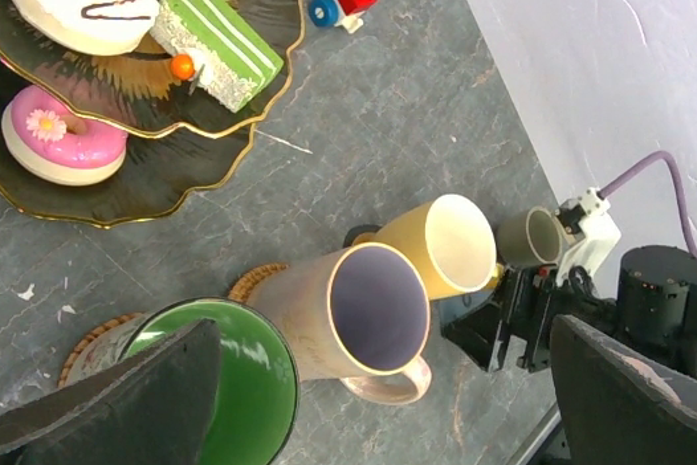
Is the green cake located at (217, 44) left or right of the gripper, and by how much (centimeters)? Roughly 8.8 centimeters to the left.
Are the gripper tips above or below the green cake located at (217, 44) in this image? In the image, the gripper tips are below the green cake located at (217, 44).
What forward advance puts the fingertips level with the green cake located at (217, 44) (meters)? Around 0.201 meters to go.
